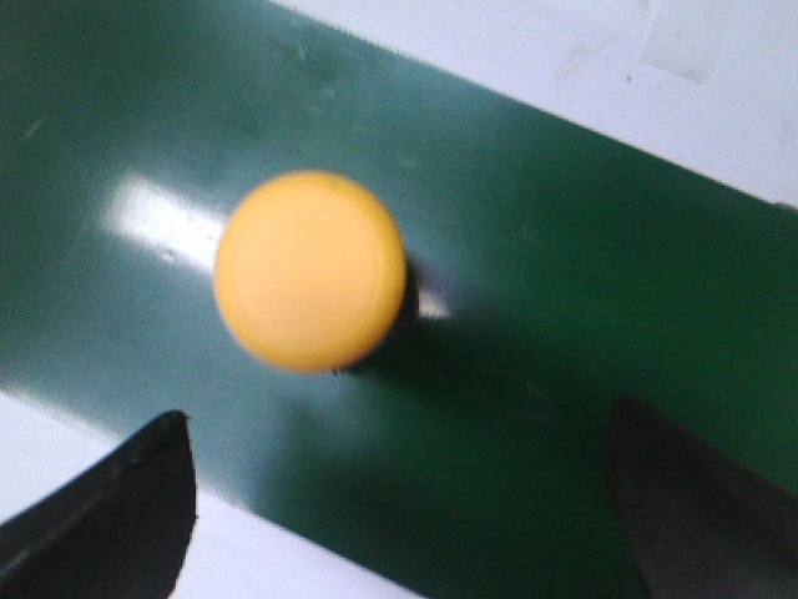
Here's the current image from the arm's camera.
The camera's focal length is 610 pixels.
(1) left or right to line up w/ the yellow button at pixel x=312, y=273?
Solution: left
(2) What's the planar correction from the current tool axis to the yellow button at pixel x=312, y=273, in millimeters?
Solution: left: 18 millimeters, up: 33 millimeters
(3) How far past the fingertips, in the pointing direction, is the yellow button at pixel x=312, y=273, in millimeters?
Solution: approximately 9 millimeters
